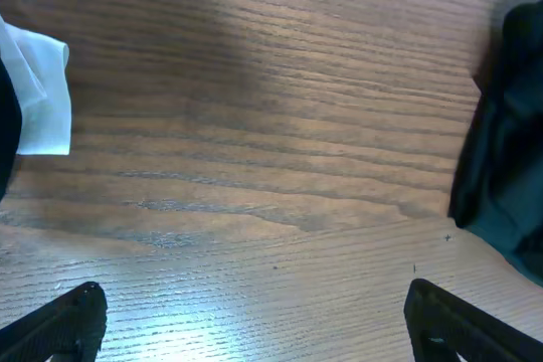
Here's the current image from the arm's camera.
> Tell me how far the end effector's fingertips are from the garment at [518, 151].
Distance is 10.2 inches.
